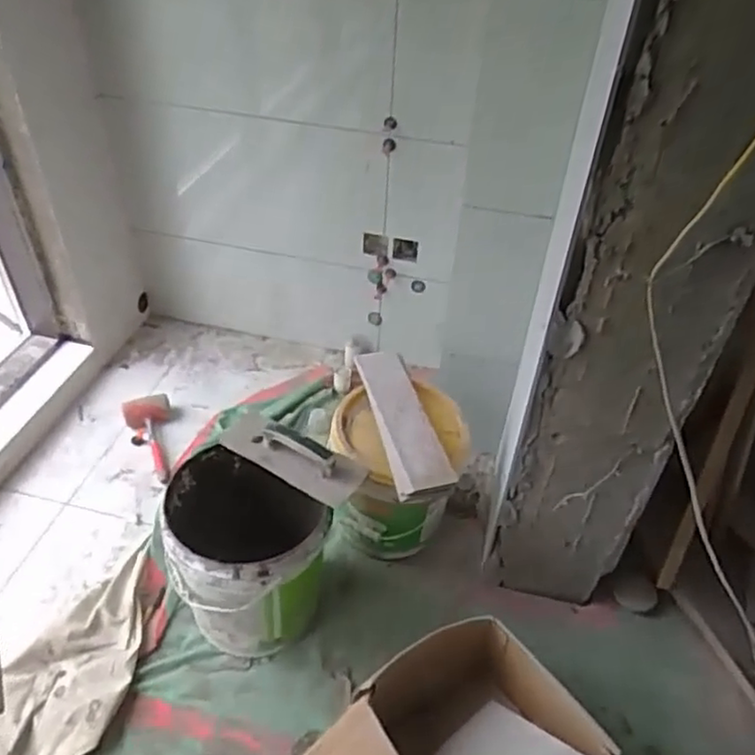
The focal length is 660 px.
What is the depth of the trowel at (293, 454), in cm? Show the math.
Endpoints: (232, 423), (355, 491)
Physical span ~ 27.9 cm
Span in pixels = sqrt((355 - 232)**2 + (491 - 423)**2) = 141 px
Distance from the camera = focal length * physical span / span in pixels = 660 * 27.9 / 141 = 130.6 cm
